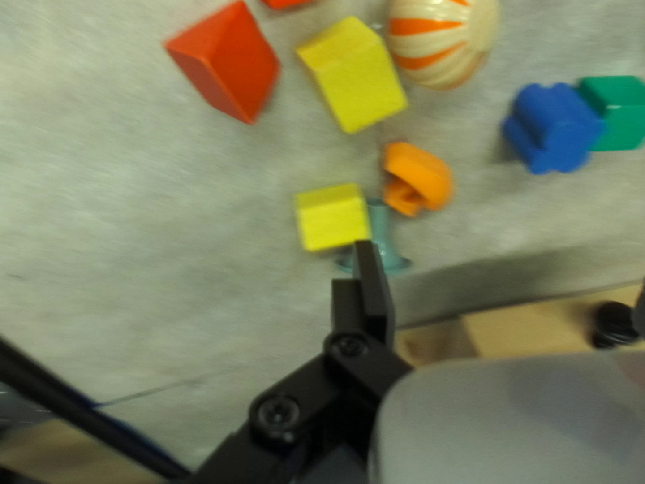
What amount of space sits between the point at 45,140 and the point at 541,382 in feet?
0.857

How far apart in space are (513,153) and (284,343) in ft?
0.863

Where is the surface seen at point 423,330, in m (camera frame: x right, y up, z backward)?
(0.100, -0.088, -0.474)

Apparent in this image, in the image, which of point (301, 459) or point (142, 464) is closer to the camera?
point (301, 459)

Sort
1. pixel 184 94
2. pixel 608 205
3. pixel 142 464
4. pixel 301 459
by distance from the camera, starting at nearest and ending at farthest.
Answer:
pixel 301 459 → pixel 184 94 → pixel 608 205 → pixel 142 464

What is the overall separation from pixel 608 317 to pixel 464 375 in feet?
0.879

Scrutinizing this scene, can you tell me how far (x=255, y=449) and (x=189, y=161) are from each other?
0.707 feet

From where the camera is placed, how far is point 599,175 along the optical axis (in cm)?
36.0

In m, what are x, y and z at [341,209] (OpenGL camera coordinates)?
(0.011, 0.020, -0.291)

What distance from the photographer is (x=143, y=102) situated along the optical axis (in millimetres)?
245

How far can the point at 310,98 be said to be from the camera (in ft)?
0.862

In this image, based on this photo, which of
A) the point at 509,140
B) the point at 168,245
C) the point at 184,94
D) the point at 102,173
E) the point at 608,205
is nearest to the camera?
the point at 184,94

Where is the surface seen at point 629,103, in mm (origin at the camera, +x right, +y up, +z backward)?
(171, 77, -270)

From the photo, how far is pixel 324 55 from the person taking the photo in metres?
0.219

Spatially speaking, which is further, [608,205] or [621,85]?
[608,205]

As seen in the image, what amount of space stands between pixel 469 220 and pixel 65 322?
321mm

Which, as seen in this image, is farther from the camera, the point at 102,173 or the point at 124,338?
the point at 124,338

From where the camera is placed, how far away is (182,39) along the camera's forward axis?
217mm

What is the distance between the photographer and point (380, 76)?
0.727 feet

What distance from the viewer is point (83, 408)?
0.450 metres

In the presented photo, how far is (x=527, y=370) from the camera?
0.261 feet

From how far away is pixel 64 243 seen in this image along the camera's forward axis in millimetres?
306

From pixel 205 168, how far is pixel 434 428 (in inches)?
9.46
